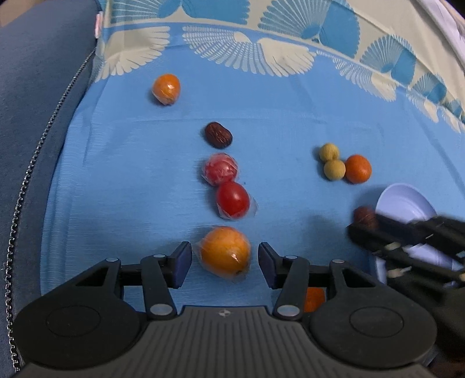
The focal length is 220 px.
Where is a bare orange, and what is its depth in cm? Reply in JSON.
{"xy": [358, 168], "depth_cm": 23.2}
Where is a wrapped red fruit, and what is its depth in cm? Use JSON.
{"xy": [221, 169], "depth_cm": 19.6}
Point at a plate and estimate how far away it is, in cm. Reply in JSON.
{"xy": [403, 200], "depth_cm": 22.9}
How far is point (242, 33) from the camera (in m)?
0.358
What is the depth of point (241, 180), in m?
0.223
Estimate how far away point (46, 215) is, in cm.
16.7
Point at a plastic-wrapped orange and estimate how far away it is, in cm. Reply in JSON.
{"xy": [225, 253], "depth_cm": 15.1}
